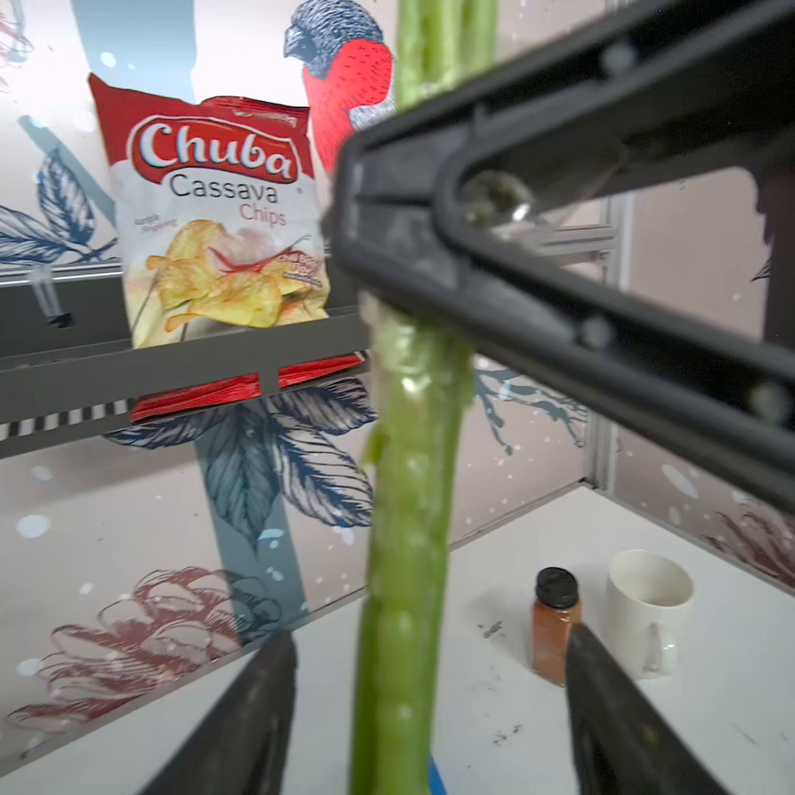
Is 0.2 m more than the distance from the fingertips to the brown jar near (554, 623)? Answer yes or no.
no
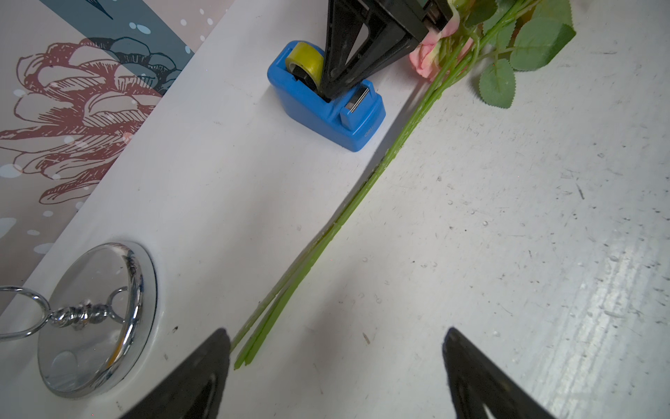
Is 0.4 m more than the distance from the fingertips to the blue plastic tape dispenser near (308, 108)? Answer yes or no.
yes
